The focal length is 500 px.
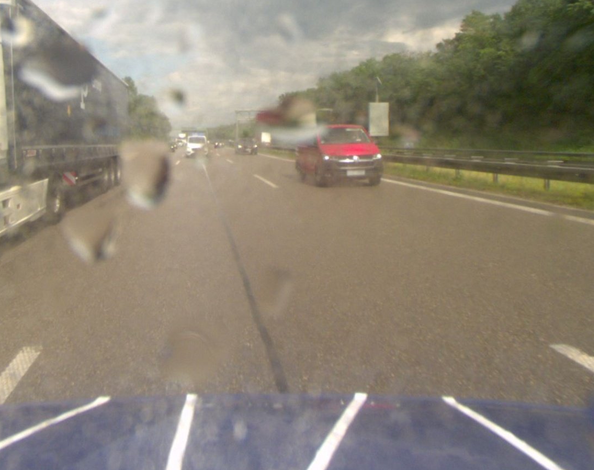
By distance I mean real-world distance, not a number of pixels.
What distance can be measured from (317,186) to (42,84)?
36.1 ft

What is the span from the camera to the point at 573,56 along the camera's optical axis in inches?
2036

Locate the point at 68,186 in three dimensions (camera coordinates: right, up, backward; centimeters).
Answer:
(-525, 104, -1059)

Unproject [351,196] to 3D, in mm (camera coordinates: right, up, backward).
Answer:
(1309, 1114, -14377)

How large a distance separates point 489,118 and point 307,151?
188 feet

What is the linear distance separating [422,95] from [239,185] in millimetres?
69491

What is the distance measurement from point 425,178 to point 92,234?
12.5 meters

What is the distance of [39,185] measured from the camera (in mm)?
8213

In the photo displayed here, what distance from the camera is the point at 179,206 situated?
39.5ft

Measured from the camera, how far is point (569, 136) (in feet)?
168

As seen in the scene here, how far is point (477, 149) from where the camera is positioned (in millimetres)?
60315

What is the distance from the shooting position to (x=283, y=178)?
2073 cm

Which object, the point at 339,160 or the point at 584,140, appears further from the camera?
the point at 584,140

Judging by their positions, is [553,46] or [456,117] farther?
[456,117]

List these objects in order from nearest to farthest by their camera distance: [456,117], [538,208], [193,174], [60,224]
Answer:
[60,224] → [538,208] → [193,174] → [456,117]

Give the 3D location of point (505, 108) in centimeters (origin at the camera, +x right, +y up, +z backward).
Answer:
(2236, 1447, -6035)

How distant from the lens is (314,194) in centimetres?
1526

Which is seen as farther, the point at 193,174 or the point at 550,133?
the point at 550,133

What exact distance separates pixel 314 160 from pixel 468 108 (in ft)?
199

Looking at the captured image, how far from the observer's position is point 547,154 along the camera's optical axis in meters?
44.8

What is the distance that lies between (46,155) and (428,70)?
79820mm

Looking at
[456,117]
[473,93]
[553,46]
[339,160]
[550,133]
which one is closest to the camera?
[339,160]

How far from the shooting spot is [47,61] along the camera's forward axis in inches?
313
